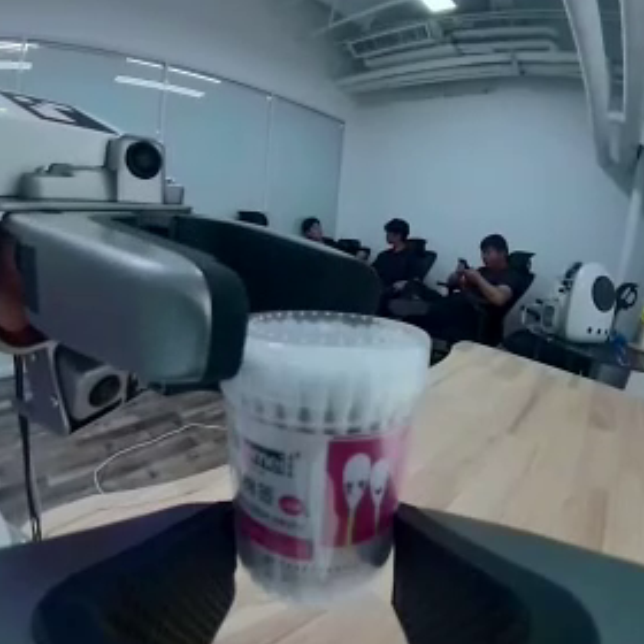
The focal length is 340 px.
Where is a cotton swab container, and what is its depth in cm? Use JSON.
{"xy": [327, 389], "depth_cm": 7.2}
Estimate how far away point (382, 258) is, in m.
3.470
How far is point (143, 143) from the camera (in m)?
0.136
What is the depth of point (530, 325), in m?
1.770
